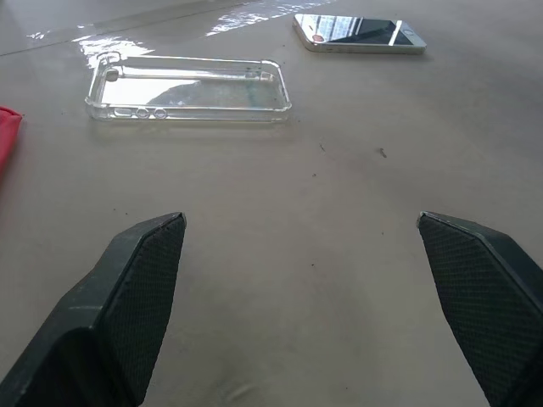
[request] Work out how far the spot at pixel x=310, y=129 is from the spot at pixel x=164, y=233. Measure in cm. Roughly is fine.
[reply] 14 cm
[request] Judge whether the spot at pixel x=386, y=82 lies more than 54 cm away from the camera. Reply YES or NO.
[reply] NO
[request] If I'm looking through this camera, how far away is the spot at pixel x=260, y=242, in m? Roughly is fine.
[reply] 0.14 m
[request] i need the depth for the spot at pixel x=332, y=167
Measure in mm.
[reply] 182 mm
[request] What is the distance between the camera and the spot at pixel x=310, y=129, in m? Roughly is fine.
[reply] 0.20 m
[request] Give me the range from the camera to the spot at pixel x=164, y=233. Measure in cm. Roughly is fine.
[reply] 8 cm
